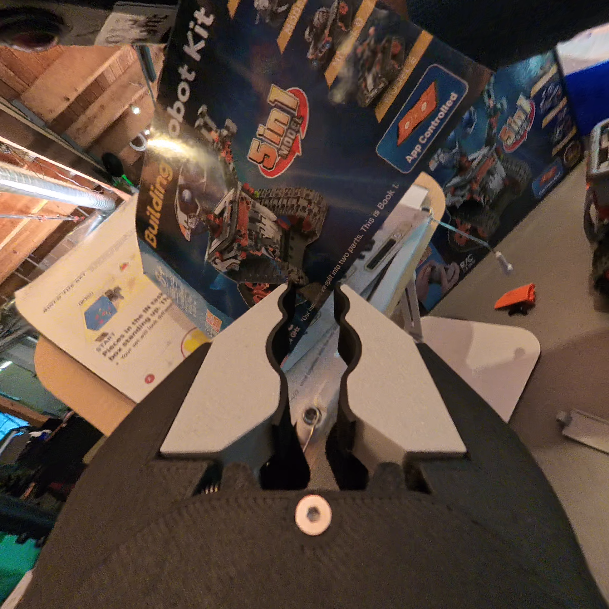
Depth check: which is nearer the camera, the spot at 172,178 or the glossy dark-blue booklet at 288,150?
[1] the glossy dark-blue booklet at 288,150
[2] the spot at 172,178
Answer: [1]
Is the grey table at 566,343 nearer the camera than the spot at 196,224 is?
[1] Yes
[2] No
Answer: [2]
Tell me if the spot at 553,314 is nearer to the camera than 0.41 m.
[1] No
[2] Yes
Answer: [2]
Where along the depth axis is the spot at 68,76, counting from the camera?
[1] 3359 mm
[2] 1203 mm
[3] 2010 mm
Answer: [1]
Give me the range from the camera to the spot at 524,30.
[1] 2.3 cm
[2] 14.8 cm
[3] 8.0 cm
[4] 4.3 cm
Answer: [2]
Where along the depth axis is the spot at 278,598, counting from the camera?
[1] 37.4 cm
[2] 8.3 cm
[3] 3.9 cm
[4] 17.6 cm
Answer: [3]
